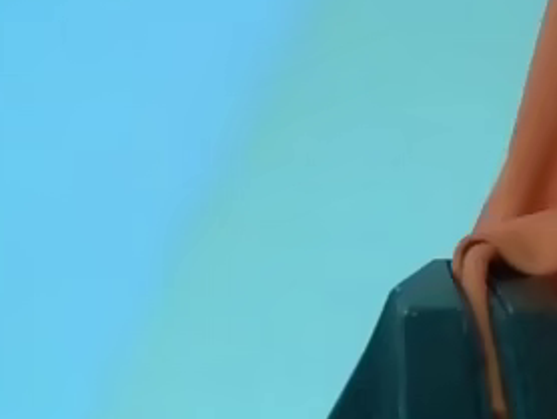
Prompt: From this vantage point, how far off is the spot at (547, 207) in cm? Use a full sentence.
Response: The range from the camera to the spot at (547, 207) is 9.2 centimeters.

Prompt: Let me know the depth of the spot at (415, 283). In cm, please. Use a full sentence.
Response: Along the camera's viewing axis, the spot at (415, 283) is 8.5 centimeters out.

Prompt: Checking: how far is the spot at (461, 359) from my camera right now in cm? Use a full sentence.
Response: From the lens, the spot at (461, 359) is about 7.1 centimeters away.

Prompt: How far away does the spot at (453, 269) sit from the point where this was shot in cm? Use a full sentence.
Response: The distance from the camera to the spot at (453, 269) is 8.6 centimeters.

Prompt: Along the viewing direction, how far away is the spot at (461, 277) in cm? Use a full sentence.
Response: From the lens, the spot at (461, 277) is about 8.5 centimeters away.

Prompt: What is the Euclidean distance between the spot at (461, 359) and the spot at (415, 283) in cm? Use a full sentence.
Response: distance from the spot at (461, 359) to the spot at (415, 283) is roughly 1.5 centimeters

